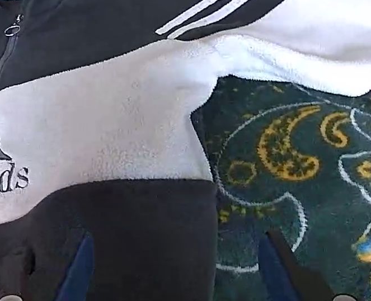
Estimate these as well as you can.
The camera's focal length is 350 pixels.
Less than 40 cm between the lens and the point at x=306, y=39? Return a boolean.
true
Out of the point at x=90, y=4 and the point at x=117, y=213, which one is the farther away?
It would be the point at x=90, y=4.
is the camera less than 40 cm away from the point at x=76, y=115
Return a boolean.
true
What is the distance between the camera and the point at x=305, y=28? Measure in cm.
About 24.5 cm from the camera.
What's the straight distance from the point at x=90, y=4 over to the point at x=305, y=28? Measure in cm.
Approximately 20.1 cm.
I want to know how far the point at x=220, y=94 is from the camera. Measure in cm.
Around 23.7 cm.
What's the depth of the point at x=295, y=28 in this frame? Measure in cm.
It's roughly 24.6 cm from the lens.
